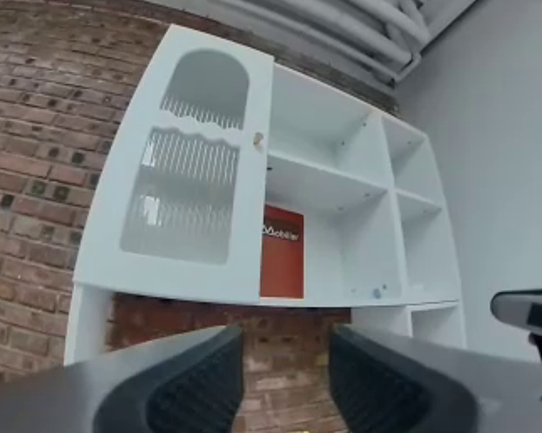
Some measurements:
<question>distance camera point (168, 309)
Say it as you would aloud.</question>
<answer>Twenty-six inches.</answer>
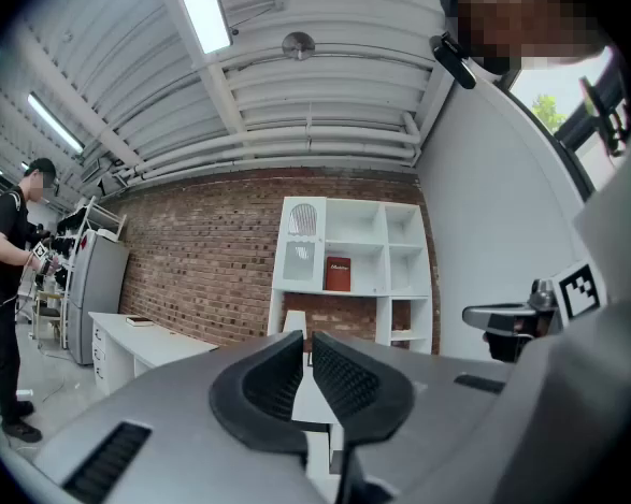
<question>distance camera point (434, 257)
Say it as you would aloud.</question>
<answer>Fifty-two inches.</answer>
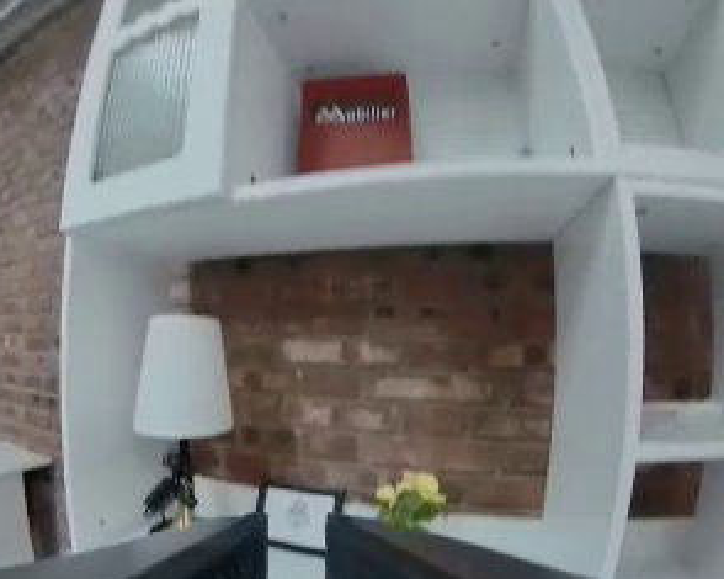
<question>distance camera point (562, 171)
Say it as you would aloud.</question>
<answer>Fourteen inches.</answer>
